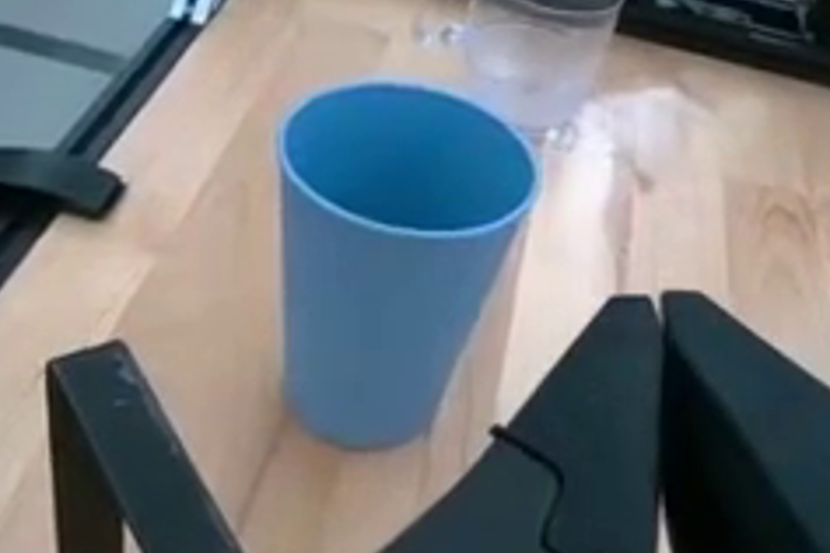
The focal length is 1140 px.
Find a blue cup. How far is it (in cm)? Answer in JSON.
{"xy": [407, 169], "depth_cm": 39.2}
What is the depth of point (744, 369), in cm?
8.5
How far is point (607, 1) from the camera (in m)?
0.558
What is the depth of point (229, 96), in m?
0.539
